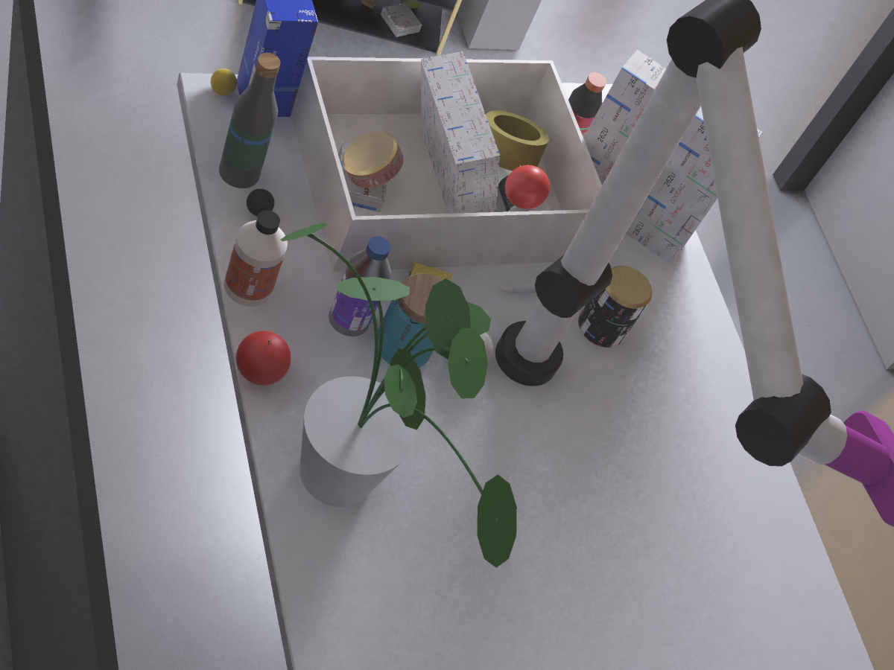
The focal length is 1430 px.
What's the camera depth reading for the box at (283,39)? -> About 2.02 meters.
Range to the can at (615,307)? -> About 2.01 meters.
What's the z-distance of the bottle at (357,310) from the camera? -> About 1.92 meters.
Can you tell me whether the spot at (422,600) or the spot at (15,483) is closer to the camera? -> The spot at (422,600).
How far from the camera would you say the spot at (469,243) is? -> About 2.05 meters.
